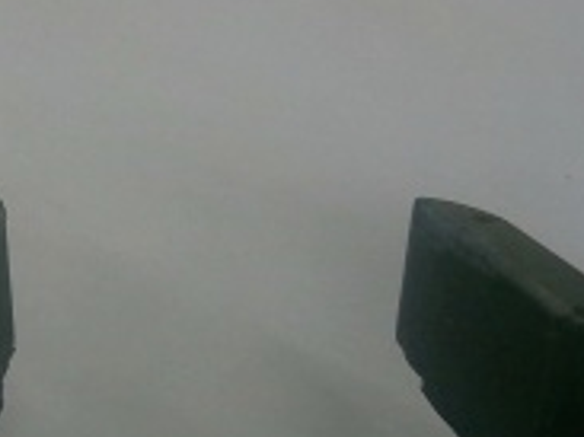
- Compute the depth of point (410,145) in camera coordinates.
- Point (410,145) is at a depth of 17 centimeters.
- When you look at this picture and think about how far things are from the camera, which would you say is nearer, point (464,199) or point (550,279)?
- Comparing how far point (464,199) and point (550,279) are from the camera, the nearer is point (550,279).
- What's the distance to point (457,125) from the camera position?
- In camera coordinates, point (457,125) has a depth of 17 centimeters.
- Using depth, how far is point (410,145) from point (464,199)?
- The distance of point (410,145) from point (464,199) is about 2 centimeters.
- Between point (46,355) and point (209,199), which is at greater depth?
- Seen from the camera, of point (46,355) and point (209,199) the further one is point (209,199).
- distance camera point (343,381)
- The distance from the camera to point (343,381) is 12 centimeters.
